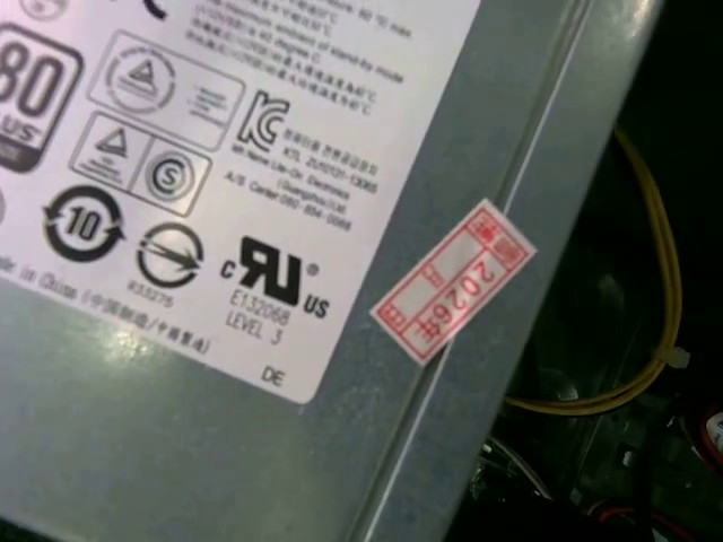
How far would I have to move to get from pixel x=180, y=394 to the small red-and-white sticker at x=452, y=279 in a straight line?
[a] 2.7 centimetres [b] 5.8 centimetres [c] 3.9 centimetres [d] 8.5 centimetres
[a]
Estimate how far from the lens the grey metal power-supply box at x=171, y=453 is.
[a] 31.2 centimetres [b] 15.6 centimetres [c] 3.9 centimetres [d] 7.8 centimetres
[c]
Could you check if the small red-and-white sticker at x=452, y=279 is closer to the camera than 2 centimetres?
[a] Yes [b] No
[b]
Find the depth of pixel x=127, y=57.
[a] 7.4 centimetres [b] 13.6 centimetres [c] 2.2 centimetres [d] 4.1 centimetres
[d]
